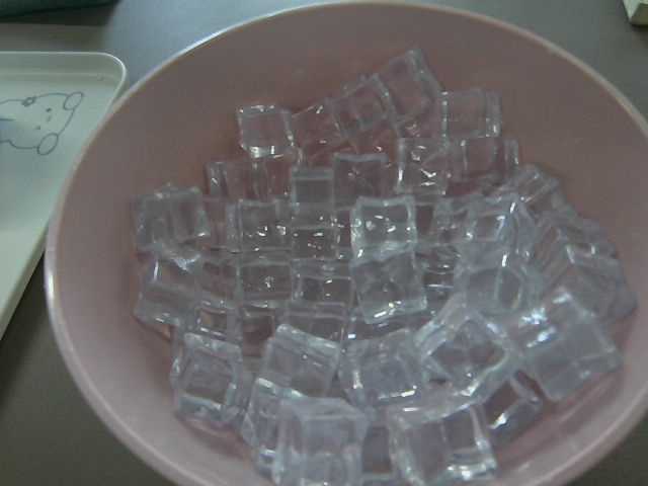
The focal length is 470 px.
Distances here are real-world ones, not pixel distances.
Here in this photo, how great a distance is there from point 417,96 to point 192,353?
0.156 m

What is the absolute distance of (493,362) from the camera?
0.507 ft

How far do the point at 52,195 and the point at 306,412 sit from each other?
0.745ft

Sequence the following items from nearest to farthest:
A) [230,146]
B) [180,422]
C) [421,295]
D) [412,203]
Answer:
1. [180,422]
2. [421,295]
3. [412,203]
4. [230,146]

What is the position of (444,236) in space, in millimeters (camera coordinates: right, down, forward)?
(51, -4, 201)

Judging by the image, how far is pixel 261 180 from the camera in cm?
22.1

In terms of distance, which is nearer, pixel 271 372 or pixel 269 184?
pixel 271 372

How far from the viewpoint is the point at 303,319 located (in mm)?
191

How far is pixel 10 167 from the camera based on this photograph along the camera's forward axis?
11.83 inches

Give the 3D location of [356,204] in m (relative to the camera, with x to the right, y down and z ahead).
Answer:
(0.014, -0.019, 0.209)

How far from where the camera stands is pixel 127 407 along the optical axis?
0.423 ft

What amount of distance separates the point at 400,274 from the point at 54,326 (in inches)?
4.74

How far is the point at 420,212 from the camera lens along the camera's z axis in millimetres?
209

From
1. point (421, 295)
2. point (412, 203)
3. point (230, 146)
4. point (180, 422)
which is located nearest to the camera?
point (180, 422)

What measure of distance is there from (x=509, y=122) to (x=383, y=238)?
8.7 centimetres

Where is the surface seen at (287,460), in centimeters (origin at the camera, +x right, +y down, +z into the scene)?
(-1.1, 6.4, 14.0)

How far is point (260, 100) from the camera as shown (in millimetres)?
227

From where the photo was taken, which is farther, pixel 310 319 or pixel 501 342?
pixel 310 319

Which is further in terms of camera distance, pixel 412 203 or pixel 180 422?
pixel 412 203

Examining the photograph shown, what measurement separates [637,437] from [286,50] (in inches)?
9.03

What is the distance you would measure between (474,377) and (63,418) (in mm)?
183

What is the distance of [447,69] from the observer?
230mm

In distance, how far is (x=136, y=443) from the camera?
0.369ft
